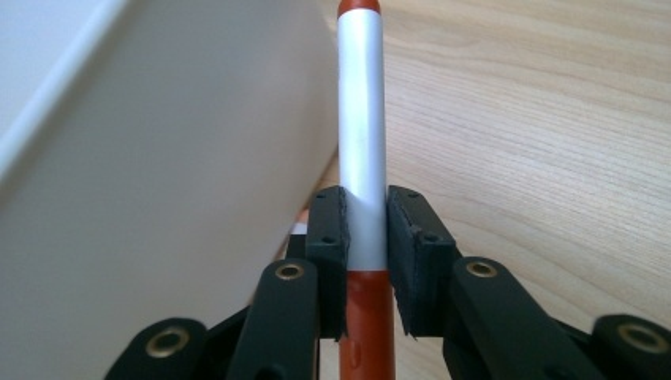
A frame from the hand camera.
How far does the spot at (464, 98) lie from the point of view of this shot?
Around 20.0 centimeters
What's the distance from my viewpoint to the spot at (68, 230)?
Around 8.3 centimeters
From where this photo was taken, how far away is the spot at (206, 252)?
Around 13.7 centimeters
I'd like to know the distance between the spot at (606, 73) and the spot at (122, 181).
Around 22.9 centimeters
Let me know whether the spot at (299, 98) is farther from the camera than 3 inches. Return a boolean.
True
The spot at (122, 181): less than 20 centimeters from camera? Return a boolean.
True
